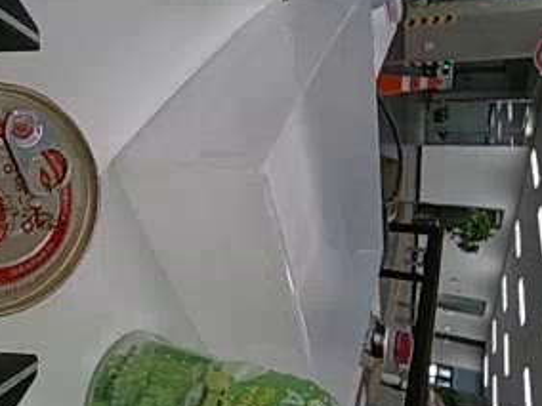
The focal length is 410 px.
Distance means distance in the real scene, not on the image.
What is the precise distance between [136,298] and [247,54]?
0.18m

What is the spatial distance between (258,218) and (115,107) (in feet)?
0.32

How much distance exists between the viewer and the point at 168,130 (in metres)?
0.22

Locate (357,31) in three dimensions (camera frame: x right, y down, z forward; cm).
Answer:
(7.8, -15.7, 38.3)

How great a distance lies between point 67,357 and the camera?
0.19 metres

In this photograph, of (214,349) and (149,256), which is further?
(214,349)

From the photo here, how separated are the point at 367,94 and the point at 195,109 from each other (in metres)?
0.24

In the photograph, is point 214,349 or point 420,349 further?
point 420,349

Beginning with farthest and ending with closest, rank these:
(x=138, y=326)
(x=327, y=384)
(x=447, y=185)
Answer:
(x=447, y=185)
(x=327, y=384)
(x=138, y=326)

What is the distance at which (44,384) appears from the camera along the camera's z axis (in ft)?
0.60

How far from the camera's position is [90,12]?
19.2 cm

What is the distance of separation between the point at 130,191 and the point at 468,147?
886.9 centimetres

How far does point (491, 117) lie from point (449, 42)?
6.097 ft

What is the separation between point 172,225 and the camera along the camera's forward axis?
0.22 meters

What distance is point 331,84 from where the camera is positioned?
426 millimetres

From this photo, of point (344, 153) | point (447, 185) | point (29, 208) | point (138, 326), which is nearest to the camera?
point (29, 208)

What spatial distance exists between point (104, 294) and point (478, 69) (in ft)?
30.89

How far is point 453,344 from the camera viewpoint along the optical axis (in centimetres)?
844.3

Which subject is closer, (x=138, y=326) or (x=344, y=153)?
(x=138, y=326)

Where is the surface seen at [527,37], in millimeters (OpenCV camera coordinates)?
(3981, -2597, 6711)

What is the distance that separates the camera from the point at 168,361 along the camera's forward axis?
0.21 metres

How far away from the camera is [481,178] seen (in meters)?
8.07

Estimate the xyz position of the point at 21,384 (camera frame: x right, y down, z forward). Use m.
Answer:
(-0.084, 0.061, 0.132)
